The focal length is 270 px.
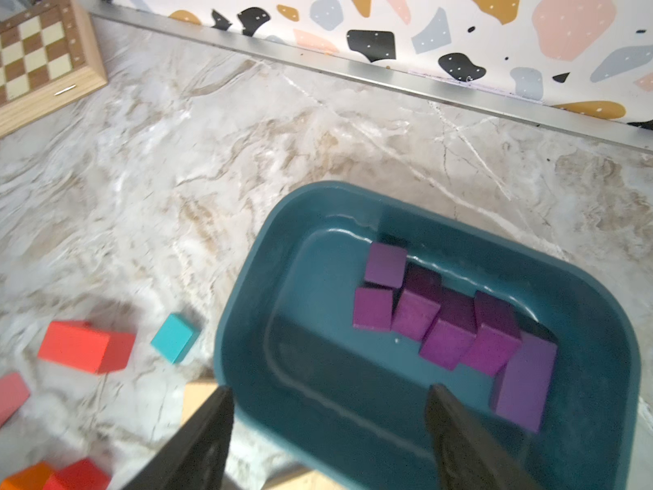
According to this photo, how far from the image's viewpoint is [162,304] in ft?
0.870

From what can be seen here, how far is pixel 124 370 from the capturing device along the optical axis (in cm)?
25.4

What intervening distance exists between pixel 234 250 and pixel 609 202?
34.6 cm

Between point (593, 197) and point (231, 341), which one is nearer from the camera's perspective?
point (231, 341)

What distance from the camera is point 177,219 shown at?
285 mm

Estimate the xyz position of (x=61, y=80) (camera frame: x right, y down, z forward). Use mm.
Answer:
(-298, -173, 312)

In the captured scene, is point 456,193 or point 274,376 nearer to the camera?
point 274,376

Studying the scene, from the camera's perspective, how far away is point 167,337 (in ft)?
0.794

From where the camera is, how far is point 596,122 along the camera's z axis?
0.881ft

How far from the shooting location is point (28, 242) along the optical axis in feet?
0.979

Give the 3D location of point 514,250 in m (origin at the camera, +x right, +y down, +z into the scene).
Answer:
(0.122, 0.003, 0.177)

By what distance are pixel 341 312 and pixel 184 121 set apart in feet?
0.865

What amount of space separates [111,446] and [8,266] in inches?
8.36

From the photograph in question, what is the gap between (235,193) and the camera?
28.4cm

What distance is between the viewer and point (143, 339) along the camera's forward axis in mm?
259

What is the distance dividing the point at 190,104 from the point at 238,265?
0.190 metres

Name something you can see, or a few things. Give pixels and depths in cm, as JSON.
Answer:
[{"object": "bricks", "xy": [445, 330], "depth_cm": 20.3}, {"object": "storage bin", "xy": [261, 259], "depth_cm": 20.5}, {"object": "table", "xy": [156, 191], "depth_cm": 29.5}]

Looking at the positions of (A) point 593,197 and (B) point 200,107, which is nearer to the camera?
(A) point 593,197
